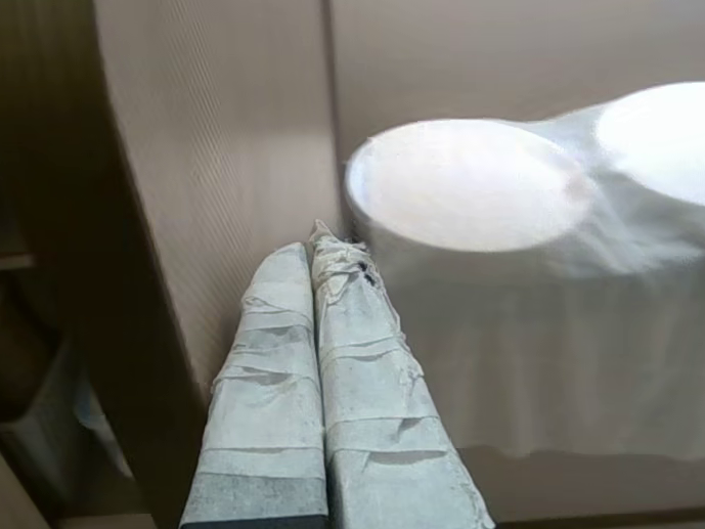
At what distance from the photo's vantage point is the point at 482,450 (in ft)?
2.62

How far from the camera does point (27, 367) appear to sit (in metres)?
0.83

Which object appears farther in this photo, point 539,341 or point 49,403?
point 49,403

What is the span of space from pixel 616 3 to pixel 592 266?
38.9cm

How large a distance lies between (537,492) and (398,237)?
43.0 centimetres

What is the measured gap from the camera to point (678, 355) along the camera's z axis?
0.72 m

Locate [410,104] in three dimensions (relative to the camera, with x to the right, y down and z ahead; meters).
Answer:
(0.074, -0.214, 0.918)

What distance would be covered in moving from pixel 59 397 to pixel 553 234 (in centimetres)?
67.2

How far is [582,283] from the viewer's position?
0.66 meters

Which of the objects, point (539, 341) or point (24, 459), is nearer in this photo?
point (539, 341)

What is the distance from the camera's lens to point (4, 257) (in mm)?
687

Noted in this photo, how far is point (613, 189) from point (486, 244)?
0.540 feet

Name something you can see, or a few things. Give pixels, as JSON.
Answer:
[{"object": "open door", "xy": [192, 130]}]

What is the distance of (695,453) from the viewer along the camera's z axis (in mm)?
814

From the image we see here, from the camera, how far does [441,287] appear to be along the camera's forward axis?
654 mm

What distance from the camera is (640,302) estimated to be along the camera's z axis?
677 millimetres

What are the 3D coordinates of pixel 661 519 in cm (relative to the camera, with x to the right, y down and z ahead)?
(41.7, 34.9, 94.8)
